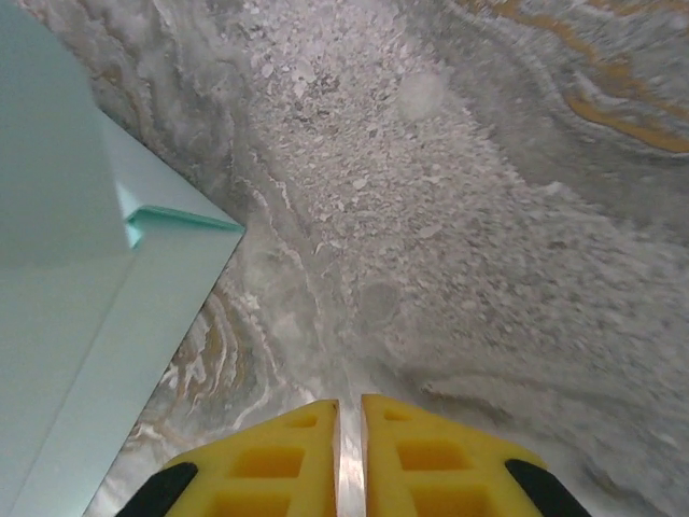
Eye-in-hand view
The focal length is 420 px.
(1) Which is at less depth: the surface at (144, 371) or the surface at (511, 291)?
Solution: the surface at (511, 291)
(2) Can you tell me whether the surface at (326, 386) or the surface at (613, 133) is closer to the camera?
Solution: the surface at (613, 133)
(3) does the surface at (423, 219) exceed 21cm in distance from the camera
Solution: no
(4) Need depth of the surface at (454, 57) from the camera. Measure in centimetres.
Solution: 10.3cm
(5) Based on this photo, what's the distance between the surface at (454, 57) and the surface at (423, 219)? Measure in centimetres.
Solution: 4.0cm
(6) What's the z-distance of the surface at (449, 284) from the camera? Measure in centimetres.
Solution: 10.5cm
